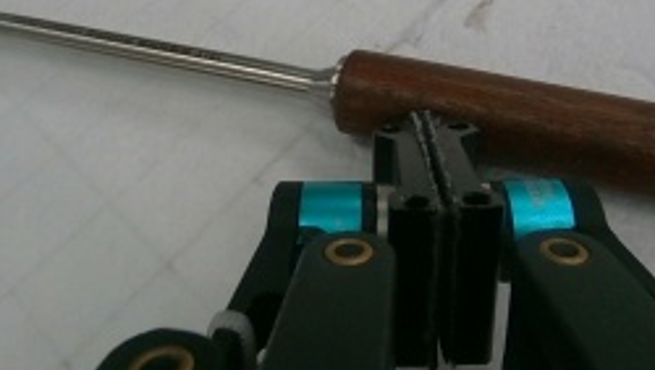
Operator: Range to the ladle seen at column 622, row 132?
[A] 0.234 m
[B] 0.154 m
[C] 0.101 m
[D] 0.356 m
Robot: [C] 0.101 m
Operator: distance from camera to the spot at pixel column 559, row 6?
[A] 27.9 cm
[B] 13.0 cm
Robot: [B] 13.0 cm
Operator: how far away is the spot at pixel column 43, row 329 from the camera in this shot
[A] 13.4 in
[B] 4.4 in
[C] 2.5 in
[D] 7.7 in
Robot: [B] 4.4 in
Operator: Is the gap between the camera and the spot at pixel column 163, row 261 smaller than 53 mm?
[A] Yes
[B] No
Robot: [B] No
